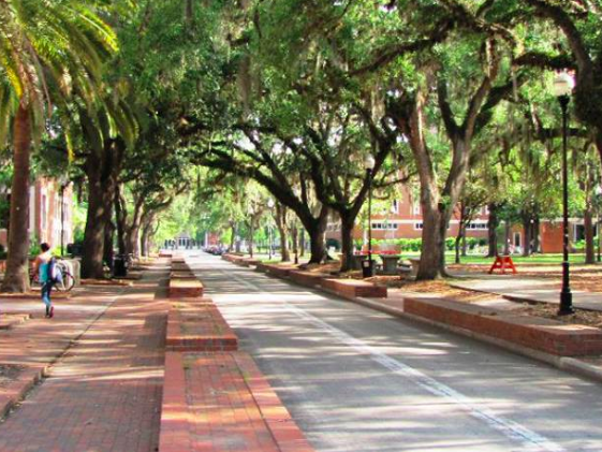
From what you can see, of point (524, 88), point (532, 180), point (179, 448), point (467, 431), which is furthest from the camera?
point (532, 180)

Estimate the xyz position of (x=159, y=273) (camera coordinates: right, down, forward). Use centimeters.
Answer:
(-853, 284, 5101)

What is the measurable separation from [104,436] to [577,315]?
12.7 metres

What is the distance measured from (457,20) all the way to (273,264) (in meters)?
38.1

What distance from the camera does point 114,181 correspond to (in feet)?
113

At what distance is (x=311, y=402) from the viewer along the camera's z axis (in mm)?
9405

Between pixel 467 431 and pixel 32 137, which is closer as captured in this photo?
pixel 467 431

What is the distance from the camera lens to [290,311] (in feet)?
71.2

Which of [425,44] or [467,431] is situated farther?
[425,44]

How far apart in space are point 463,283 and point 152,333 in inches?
625

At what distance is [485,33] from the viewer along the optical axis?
1837 cm

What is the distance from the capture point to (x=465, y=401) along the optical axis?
9439mm

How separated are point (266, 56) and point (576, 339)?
9.38m

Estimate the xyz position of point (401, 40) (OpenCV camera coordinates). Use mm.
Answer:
(2429, -4479, 20970)

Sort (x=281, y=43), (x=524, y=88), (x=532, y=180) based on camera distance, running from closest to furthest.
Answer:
1. (x=281, y=43)
2. (x=524, y=88)
3. (x=532, y=180)

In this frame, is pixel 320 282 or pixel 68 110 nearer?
pixel 68 110

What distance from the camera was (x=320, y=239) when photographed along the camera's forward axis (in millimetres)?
47007

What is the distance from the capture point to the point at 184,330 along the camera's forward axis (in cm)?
1293

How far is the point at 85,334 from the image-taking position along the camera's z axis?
16.3 m

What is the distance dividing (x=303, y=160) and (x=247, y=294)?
15.5 meters

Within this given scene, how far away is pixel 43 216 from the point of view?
68583 mm

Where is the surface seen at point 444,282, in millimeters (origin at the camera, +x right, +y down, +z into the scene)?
(4870, 1936, 29116)

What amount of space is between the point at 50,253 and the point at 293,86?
819 centimetres
